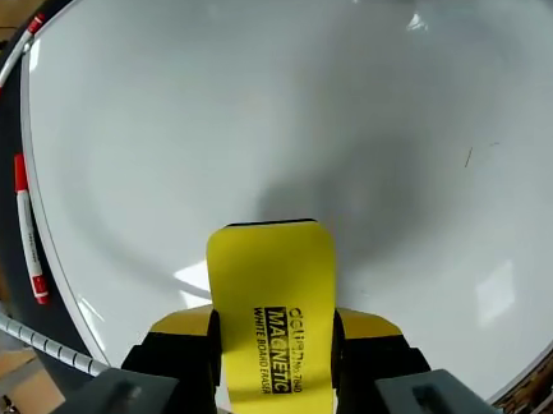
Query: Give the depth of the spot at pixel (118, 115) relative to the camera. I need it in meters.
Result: Somewhere near 0.165 meters.
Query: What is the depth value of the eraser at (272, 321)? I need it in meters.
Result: Looks like 0.093 meters.
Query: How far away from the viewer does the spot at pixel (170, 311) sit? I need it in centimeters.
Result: Estimated at 16.8 centimeters.
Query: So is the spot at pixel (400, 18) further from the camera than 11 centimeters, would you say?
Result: yes
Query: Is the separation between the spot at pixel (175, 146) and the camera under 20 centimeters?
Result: yes
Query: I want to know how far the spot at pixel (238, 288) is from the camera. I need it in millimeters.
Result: The depth is 95 millimeters.
